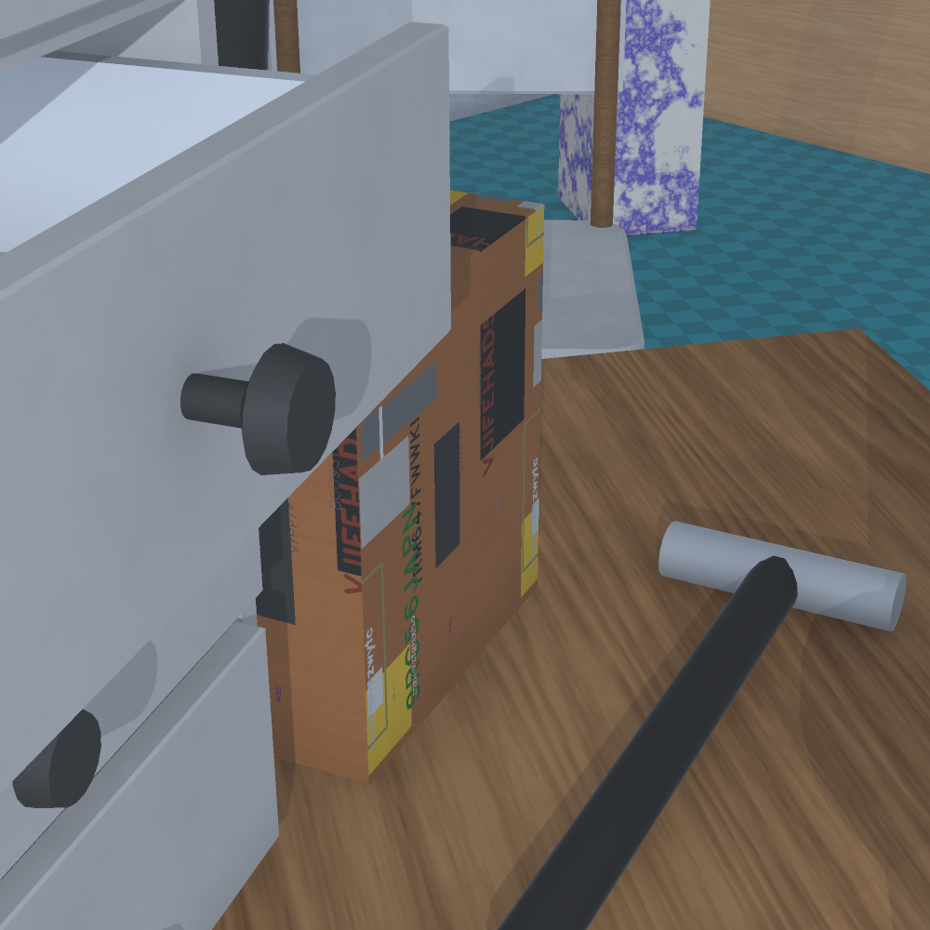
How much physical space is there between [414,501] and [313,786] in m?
0.120

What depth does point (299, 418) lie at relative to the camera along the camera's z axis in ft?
1.147

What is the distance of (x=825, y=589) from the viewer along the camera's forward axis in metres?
0.773

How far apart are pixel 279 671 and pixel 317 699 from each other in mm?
19

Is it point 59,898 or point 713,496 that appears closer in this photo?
point 59,898

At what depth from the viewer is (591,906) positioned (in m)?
0.591

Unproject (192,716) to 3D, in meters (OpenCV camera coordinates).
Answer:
(-0.087, 0.080, 0.548)

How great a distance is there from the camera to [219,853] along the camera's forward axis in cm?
58.4

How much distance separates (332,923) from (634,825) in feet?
0.375

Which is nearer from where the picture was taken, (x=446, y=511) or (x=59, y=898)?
(x=59, y=898)

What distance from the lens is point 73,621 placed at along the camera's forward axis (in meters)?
0.332

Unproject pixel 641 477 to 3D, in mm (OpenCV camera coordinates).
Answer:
(94, 7, 912)

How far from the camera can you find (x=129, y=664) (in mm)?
502

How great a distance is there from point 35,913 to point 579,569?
0.400 m

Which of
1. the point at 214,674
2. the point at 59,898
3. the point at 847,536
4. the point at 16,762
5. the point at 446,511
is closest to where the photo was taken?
the point at 16,762

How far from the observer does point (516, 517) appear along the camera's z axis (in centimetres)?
76.8

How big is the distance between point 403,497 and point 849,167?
11.140ft

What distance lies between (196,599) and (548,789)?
0.657 feet

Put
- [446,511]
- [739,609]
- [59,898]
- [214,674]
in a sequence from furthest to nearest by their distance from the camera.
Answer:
[739,609], [446,511], [214,674], [59,898]

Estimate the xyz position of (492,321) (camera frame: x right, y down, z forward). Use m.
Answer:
(0.011, -0.059, 0.699)

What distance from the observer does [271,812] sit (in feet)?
2.037

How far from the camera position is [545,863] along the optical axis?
0.605 m
